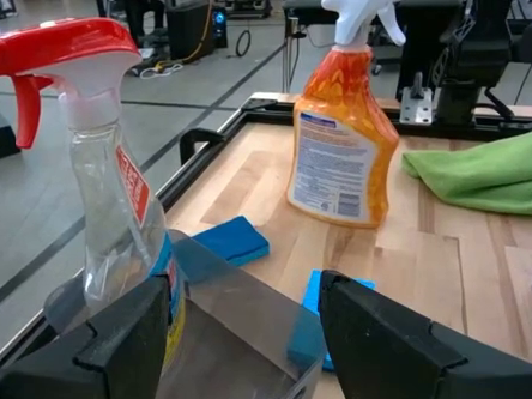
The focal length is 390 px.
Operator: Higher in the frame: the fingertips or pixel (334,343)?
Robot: the fingertips
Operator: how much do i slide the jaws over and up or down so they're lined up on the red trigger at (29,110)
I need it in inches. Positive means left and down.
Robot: 4.2, -1.6
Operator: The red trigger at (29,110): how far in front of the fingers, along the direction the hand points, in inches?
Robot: 4.5
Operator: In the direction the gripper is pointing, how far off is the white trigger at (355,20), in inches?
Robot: 12.6
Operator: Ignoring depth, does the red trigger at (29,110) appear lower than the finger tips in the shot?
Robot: no
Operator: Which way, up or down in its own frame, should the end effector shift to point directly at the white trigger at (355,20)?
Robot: up
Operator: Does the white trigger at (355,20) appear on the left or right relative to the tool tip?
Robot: right
